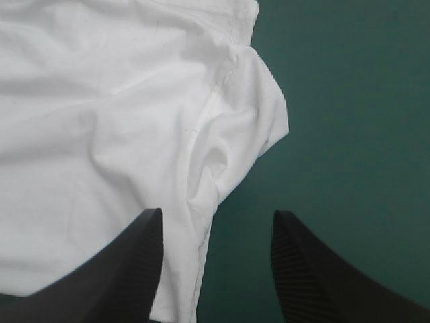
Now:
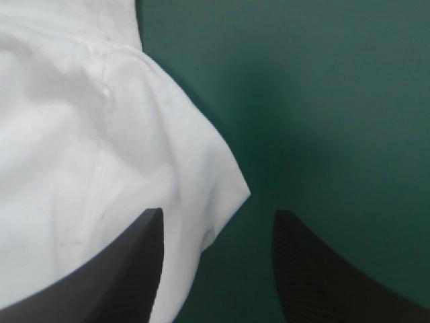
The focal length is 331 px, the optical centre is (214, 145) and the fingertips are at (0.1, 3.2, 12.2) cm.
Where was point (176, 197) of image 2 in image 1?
[251, 122]
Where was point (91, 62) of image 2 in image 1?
[232, 44]
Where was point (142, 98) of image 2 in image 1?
[248, 67]
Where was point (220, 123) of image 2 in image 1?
[282, 90]
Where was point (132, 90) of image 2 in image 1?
[245, 62]
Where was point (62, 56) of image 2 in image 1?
[218, 37]
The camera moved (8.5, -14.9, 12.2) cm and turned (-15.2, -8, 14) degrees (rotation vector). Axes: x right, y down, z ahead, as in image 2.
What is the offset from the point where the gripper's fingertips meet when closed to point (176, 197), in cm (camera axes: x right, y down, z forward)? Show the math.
Same point in image 1: (251, 122)
Lens distortion: small
Corrected for the turn = (251, 122) rotated by (15.2, 8, -14) degrees = (284, 14)
Parallax in y = 14 - 197 = -183 px
Pixels from centre = 14 - 145 = -131 px
Depth = (focal length * move down - pixels from centre * move ahead) / parallax = (331 * (-14.9) - (-131) * 12.2) / (-183) = (-4931.9 - (-1598.2)) / (-183) = -3333.7 / (-183) = 18.2 cm
Right of the camera = (x - centre x) * depth / focal length = (176 - 214) * 18.2 / 331 = -2.1 cm
Down from the camera = (y - centre y) * depth / focal length = (197 - 145) * 18.2 / 331 = 2.9 cm
From the fingertips = (right, down, depth) - fingertips = (-2.1, 2.9, 18.2) - (0.1, 3.2, 12.2) = (-2.2, -0.3, 6.0) cm
Between the fingers? no
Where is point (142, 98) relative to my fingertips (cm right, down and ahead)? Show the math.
Same point in image 1: (248, 67)
Lens distortion: small
Corrected for the turn = (248, 67) rotated by (15.2, 8, -14) degrees = (267, -50)
Parallax in y = -50 - 98 = -148 px
Pixels from centre = -50 - 145 = -195 px
Depth = (focal length * move down - pixels from centre * move ahead) / parallax = (331 * (-14.9) - (-195) * 12.2) / (-148) = (-4931.9 - (-2379)) / (-148) = -2552.9 / (-148) = 17.2 cm
Right of the camera = (x - centre x) * depth / focal length = (142 - 214) * 17.2 / 331 = -3.7 cm
Down from the camera = (y - centre y) * depth / focal length = (98 - 145) * 17.2 / 331 = -2.4 cm
From the fingertips = (right, down, depth) - fingertips = (-3.7, -2.4, 17.2) - (0.1, 3.2, 12.2) = (-3.8, -5.6, 5.0) cm
Between the fingers? no
